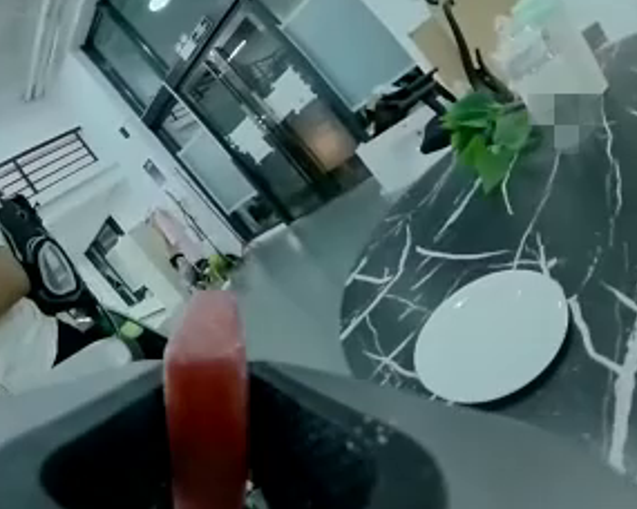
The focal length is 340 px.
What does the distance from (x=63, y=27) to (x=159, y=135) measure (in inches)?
95.36

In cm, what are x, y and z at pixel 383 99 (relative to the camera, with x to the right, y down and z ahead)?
(63.3, -135.1, 290.3)

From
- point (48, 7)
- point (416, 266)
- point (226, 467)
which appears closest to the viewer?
point (226, 467)

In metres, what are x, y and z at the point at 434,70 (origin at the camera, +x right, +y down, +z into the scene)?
(0.838, -1.182, 2.112)

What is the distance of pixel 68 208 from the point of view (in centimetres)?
413.5

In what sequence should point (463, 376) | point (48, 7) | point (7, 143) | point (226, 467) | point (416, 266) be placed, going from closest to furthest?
point (226, 467)
point (463, 376)
point (416, 266)
point (48, 7)
point (7, 143)

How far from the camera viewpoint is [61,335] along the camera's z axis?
2.360 feet

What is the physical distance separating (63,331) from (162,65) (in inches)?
182.99

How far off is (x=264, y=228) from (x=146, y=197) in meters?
2.09

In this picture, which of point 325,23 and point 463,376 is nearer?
point 463,376

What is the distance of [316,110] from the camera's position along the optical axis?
148.17 inches

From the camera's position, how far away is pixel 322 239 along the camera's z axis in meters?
3.55

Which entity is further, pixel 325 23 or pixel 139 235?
pixel 139 235

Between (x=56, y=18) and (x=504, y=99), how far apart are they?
223.60 inches

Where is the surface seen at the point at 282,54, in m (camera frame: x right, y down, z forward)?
(-0.303, -2.266, 3.448)

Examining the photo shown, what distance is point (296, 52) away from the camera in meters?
3.38

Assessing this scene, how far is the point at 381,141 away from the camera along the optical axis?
2.95 m

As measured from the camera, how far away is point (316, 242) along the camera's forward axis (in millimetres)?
3642

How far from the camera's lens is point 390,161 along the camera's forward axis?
3.02 meters

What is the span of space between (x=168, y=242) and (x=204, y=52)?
2.79 metres

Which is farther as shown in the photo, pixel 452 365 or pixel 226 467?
pixel 452 365

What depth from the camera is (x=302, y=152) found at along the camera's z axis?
4162 mm

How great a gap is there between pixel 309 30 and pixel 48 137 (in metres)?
4.71
